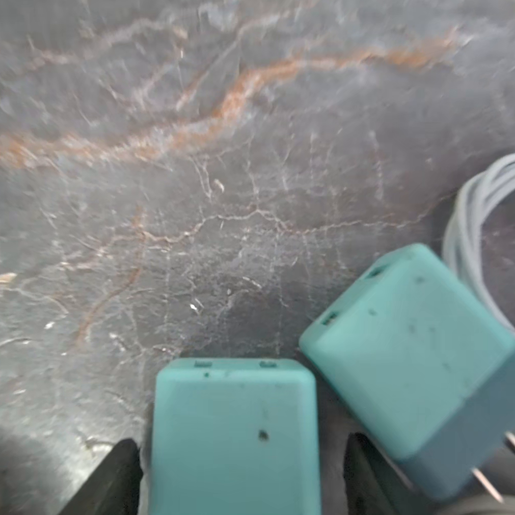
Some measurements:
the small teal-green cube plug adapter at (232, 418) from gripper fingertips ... 0.022 m
